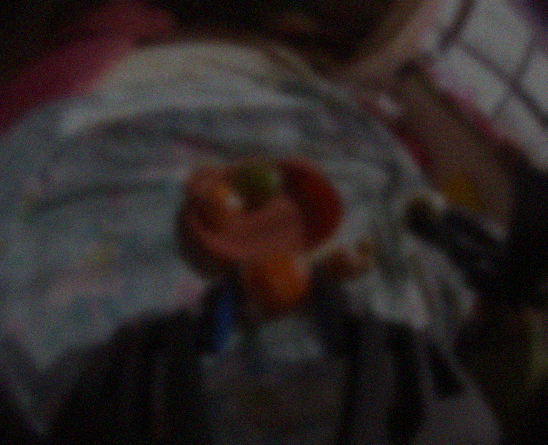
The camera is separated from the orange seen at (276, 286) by 9cm.
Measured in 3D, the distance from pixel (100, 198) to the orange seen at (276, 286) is 21cm.
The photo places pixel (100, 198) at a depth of 17cm.
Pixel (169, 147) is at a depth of 23cm.
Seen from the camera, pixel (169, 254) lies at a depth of 17cm.
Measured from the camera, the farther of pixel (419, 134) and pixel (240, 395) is pixel (419, 134).
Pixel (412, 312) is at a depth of 20cm.
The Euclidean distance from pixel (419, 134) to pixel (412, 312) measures 160cm.
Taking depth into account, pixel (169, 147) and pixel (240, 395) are 27cm apart.
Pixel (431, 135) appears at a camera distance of 115cm.
